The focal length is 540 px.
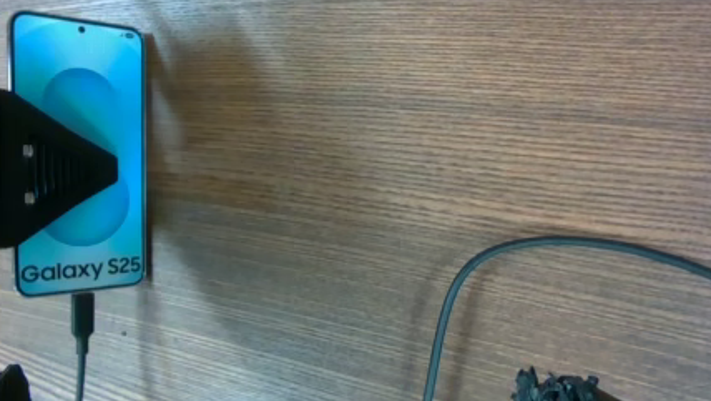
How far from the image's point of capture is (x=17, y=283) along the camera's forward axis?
240 mm

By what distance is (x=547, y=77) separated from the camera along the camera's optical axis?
0.790ft

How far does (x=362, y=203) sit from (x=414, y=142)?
0.125 feet

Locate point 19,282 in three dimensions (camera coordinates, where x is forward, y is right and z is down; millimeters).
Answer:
(241, -162, 39)

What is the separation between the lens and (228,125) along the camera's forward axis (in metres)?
0.283

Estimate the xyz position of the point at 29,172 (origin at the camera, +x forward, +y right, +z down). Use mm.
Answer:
(213, -139, -12)

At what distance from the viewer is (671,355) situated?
9.21 inches

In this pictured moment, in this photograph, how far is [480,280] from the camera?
252 mm

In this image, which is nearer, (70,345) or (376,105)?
(376,105)

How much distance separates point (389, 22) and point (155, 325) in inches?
8.29

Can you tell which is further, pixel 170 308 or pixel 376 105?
pixel 170 308

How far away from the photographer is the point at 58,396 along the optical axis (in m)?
0.329

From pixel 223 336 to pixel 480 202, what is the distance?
154 mm

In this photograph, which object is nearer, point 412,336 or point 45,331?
point 412,336

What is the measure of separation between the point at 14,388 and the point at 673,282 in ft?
0.776

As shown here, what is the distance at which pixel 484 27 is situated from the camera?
246mm

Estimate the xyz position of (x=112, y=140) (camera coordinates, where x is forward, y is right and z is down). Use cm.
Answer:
(27.2, -12.9, -3.2)

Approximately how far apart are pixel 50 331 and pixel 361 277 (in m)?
0.215

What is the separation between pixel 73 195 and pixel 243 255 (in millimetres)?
91

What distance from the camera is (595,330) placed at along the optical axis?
0.790 feet

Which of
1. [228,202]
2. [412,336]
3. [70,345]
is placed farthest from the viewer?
[70,345]

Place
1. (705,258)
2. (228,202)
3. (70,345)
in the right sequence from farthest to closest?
(70,345) → (228,202) → (705,258)

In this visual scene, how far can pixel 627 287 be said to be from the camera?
23.7 centimetres
